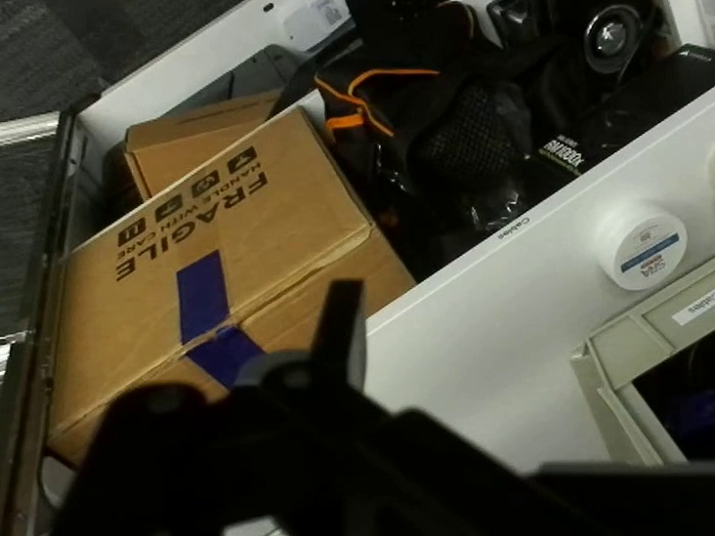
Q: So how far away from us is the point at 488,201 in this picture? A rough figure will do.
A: 60 cm.
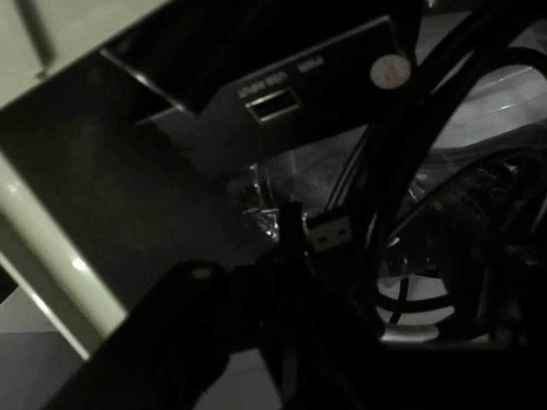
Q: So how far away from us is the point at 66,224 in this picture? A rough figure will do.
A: 14 cm.
